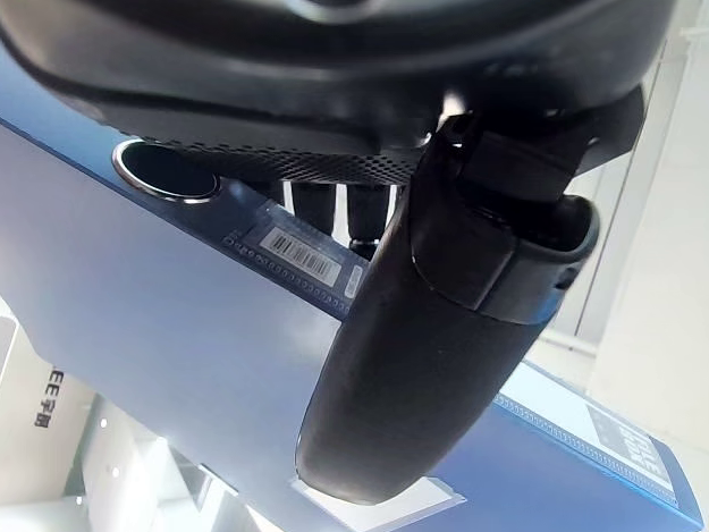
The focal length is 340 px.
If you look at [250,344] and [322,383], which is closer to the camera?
[322,383]

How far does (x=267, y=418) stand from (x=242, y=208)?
0.074 m

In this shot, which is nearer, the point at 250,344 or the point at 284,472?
the point at 250,344

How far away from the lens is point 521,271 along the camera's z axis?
4.3 centimetres

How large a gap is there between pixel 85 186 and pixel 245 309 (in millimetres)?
50

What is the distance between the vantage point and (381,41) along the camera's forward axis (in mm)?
44

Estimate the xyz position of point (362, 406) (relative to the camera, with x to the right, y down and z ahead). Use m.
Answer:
(0.001, 0.026, 0.061)

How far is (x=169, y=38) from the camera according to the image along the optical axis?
0.143 ft

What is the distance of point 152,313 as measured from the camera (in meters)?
0.121

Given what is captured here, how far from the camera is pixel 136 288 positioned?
0.115 metres

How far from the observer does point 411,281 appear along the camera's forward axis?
0.047 metres

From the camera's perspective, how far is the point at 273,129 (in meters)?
0.057

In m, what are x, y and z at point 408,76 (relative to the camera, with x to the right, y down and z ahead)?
(0.008, -0.027, 0.049)

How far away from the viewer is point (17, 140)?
0.091 m

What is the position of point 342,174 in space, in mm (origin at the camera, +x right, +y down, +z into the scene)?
(-3, -22, 82)

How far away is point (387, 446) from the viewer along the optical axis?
0.204 feet

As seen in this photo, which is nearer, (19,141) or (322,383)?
(322,383)

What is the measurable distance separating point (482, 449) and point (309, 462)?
58 mm

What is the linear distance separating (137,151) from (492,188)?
8.9cm

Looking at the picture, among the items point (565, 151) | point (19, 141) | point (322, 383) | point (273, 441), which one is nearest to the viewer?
point (565, 151)

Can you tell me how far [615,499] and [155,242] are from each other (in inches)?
6.03

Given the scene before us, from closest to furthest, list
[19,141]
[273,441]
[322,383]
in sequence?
[322,383], [19,141], [273,441]

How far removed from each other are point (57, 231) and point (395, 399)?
0.117m
